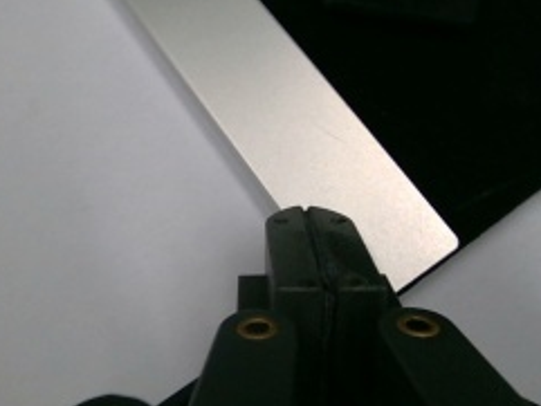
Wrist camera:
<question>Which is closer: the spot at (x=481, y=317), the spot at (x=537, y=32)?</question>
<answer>the spot at (x=481, y=317)</answer>
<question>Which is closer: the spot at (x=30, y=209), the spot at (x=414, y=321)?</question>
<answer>the spot at (x=414, y=321)</answer>
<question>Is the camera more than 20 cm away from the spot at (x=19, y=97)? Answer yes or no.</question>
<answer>no</answer>
